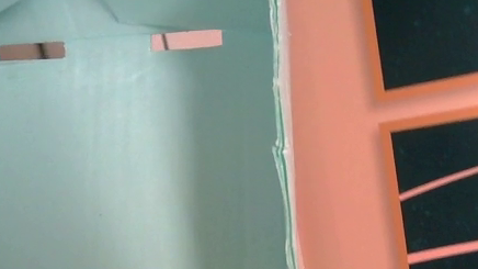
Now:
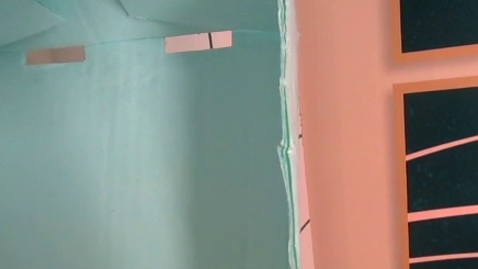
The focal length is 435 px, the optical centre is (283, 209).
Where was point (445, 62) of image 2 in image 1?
[430, 97]
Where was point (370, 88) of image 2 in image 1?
[355, 129]
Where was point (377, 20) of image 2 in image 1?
[356, 60]
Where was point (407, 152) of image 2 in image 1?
[400, 191]
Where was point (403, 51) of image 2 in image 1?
[386, 89]
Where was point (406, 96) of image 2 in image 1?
[393, 134]
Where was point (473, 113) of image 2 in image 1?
[464, 147]
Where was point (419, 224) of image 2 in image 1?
[420, 265]
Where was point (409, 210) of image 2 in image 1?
[408, 251]
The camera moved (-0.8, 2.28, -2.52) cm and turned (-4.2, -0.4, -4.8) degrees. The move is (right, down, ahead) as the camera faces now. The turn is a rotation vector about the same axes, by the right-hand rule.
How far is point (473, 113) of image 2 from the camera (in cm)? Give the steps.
Match in image 1: (464, 147)
Lens distortion: small
With the camera's turn undone = (464, 147) rotated by (4.2, 0.4, 4.8) degrees = (476, 130)
Shift in y = 130 - 113 = 17 px
Pixels from centre = 130 - 209 = -79 px
Depth = (focal length * move down - pixels from centre * move ahead) / shift = (435 * 2.28 - (-79) * (-2.52)) / 17 = (991.8 - 199.08) / 17 = 792.72 / 17 = 46.6 cm
